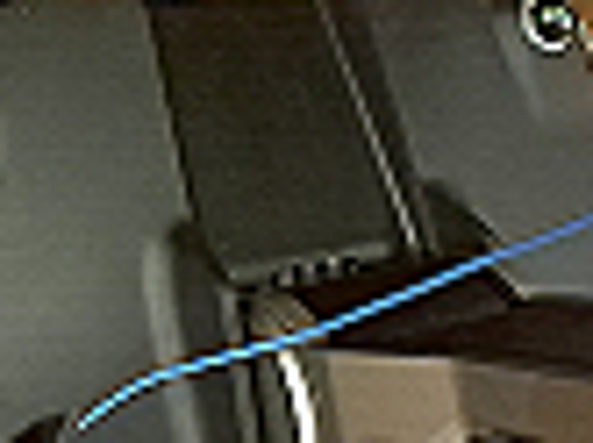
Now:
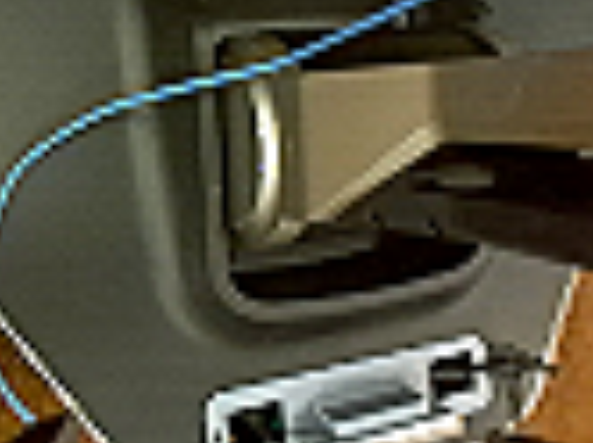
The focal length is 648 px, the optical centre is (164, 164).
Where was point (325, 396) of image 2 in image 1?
out of view
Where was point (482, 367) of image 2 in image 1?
out of view
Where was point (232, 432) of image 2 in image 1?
out of view
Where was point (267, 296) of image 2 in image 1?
out of view
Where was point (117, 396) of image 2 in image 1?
out of view
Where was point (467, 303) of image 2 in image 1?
out of view
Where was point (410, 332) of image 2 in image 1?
out of view
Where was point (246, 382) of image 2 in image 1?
out of view
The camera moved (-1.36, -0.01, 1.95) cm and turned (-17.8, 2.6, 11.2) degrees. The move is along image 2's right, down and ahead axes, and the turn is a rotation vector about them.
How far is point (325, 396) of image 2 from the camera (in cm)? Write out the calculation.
Same point in image 1: out of view, so can't triangulate
Depth by eye ≈ 43.8 cm
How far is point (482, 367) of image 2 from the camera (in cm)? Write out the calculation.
Same point in image 1: out of view, so can't triangulate
Depth by eye ≈ 47.4 cm
